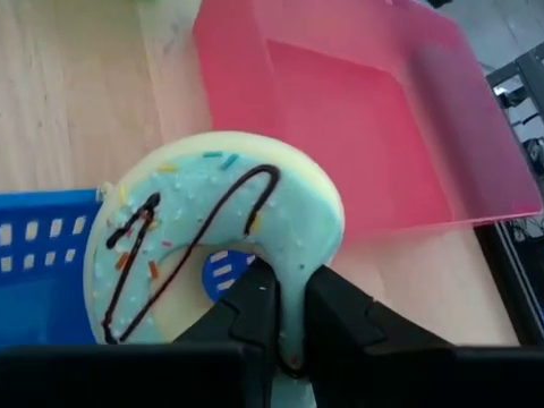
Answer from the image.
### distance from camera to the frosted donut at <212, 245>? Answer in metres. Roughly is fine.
0.10 metres

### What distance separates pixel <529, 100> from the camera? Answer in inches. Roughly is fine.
87 inches

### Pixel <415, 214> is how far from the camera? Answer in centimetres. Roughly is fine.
32 centimetres

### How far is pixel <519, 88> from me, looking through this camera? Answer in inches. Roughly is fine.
89 inches

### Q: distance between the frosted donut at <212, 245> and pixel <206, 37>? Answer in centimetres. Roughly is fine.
18 centimetres

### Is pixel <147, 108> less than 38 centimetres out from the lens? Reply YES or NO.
YES

